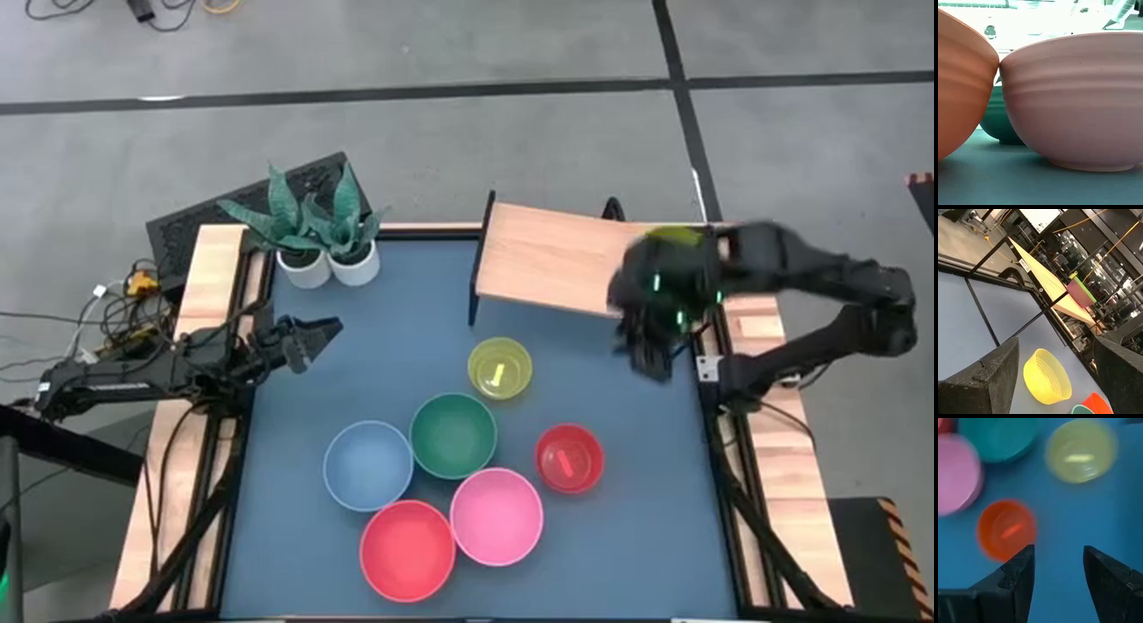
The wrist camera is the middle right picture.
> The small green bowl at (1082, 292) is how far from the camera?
roughly 652 mm
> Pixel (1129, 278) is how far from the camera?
roughly 3718 mm
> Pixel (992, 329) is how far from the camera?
roughly 431 mm
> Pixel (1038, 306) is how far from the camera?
roughly 837 mm
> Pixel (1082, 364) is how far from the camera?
roughly 806 mm
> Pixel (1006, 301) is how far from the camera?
roughly 593 mm
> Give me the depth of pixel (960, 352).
roughly 308 mm
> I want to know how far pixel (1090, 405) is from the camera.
roughly 516 mm
